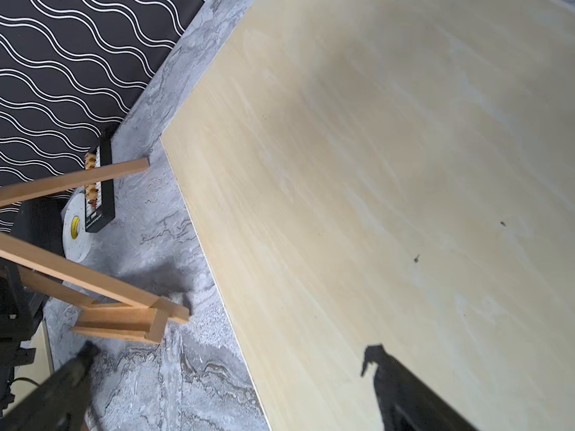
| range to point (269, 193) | 0.275 m |
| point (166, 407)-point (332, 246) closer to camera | point (332, 246) |
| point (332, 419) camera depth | 0.222 m |
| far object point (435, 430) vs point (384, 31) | point (384, 31) |
